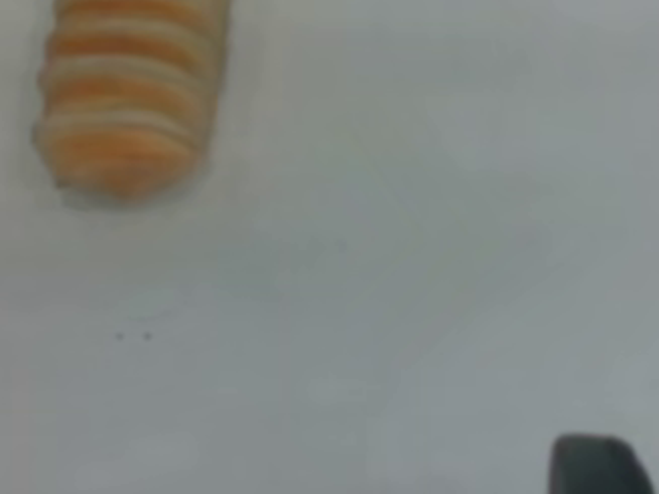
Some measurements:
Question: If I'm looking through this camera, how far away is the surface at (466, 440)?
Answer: 43.1 centimetres

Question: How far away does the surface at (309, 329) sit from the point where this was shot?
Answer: 44.5 centimetres

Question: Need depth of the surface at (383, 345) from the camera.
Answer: 44.4 centimetres

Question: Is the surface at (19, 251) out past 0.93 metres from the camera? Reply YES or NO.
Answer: NO

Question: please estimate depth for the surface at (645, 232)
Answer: 46.7 centimetres

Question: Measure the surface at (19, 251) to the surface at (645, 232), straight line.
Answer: 23.5 centimetres

